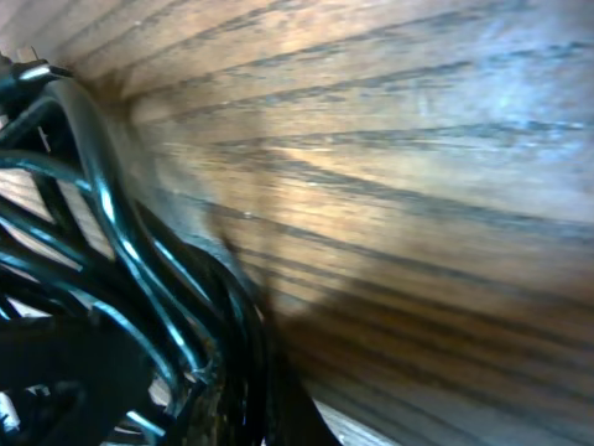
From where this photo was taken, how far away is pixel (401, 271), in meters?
It's roughly 0.069m from the lens.

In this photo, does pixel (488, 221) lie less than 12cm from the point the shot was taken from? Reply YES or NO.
YES

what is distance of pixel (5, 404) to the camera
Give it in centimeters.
Roughly 7.6cm.

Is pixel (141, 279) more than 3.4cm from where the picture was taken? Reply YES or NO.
YES

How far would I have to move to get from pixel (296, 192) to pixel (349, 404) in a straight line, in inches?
About 1.9in apart.

